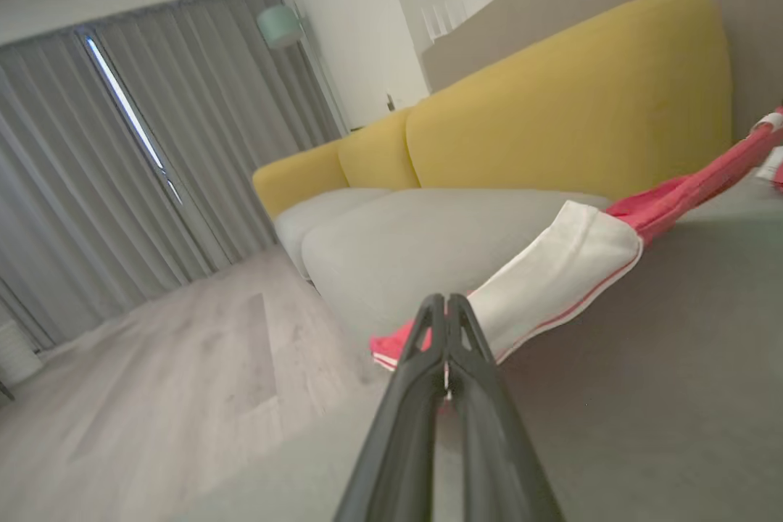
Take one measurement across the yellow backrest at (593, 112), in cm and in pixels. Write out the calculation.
True size ≈ 108.8 cm
Endpoints: (419, 182), (728, 59)
Size in the image = √((728 − 419)² + (182 − 59)²) = 333 px
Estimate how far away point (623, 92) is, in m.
0.65
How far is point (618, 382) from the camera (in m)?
0.25
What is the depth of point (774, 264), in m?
0.30
